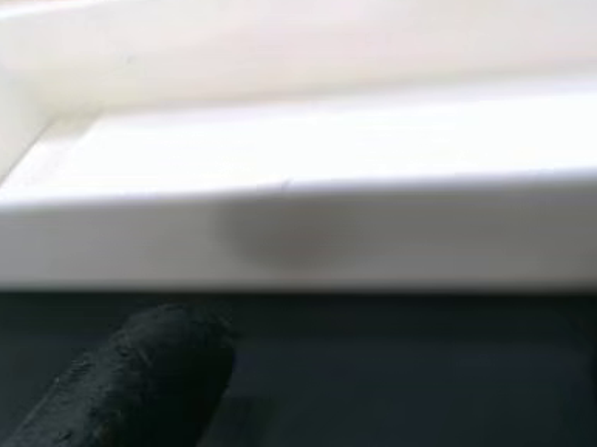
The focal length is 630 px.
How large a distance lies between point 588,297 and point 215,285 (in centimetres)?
6.7

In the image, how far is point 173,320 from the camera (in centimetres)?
9.0

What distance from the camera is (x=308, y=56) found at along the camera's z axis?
6.02 inches

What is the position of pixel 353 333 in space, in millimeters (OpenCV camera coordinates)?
(10, 19, 111)

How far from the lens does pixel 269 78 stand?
0.163 meters

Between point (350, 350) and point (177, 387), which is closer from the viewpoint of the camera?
point (177, 387)

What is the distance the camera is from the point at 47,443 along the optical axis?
0.063 m

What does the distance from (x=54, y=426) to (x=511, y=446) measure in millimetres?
66

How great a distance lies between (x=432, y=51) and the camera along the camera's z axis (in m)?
0.141

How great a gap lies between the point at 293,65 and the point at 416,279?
2.83 inches

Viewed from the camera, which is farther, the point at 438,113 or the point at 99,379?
the point at 438,113

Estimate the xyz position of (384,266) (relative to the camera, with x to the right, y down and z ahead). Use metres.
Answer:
(0.015, 0.007, 0.106)

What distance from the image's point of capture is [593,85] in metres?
0.128

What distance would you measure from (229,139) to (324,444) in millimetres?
87

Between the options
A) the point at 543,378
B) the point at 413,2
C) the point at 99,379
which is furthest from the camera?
the point at 413,2

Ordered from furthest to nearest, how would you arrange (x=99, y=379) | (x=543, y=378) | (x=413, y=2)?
1. (x=413, y=2)
2. (x=543, y=378)
3. (x=99, y=379)

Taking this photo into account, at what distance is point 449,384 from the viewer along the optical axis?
0.102 meters

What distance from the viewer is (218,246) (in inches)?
4.36

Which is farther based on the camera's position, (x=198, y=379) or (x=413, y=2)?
(x=413, y=2)

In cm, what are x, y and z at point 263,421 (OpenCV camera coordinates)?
(-0.6, 3.5, 11.0)

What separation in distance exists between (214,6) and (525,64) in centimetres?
7.1

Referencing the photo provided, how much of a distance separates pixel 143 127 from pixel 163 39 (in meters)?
0.029

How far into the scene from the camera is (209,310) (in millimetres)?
125
